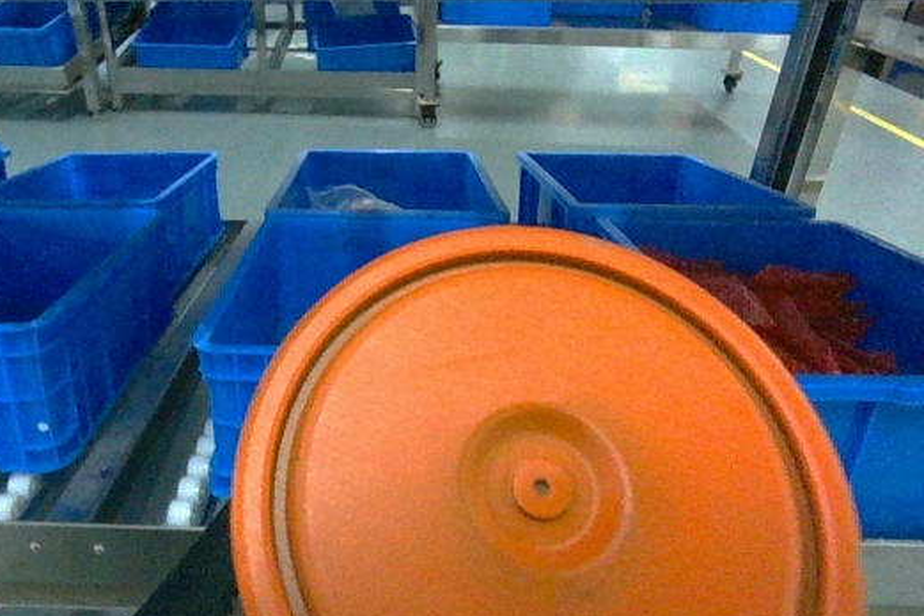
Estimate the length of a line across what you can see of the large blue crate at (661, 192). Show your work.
Real size ≈ 42.7 cm
Opposite edges: (520, 192), (777, 192)
Size in the image = 777 - 520 = 257 px
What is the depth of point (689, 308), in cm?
6.9
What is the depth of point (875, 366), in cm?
80.6
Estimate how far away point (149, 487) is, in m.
0.72
